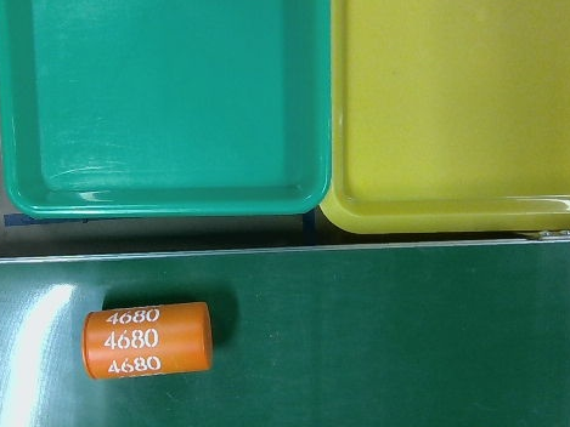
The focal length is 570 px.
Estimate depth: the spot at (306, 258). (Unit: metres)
approximately 0.398 m

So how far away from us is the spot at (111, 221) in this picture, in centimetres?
approximately 45.7 cm

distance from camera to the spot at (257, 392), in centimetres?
approximately 40.1 cm

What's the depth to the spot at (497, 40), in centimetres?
approximately 46.2 cm

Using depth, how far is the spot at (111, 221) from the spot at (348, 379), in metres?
approximately 0.226 m

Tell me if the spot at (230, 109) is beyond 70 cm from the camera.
no

